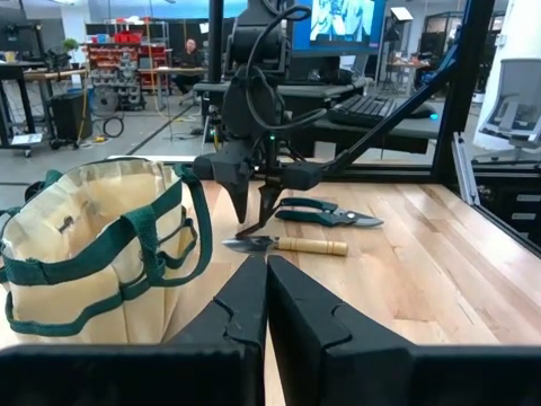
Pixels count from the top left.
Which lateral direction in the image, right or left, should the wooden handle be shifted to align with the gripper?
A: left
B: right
A
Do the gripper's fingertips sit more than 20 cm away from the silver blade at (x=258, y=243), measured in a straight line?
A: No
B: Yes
B
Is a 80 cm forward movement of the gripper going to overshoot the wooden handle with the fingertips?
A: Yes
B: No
A
